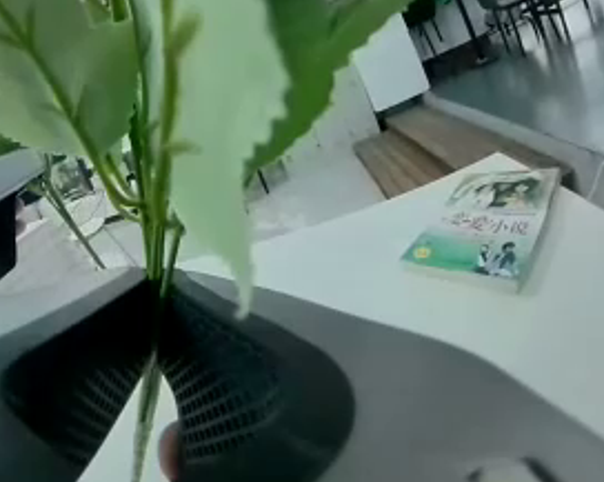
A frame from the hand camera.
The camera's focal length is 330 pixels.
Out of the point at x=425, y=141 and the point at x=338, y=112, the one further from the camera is the point at x=338, y=112.
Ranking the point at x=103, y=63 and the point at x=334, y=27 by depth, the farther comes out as the point at x=334, y=27.
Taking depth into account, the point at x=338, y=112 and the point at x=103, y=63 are 116.0 inches apart.
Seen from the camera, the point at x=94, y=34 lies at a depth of 2.5 inches.
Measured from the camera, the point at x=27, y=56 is 2.3 inches away.
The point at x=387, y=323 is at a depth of 16.1 inches.
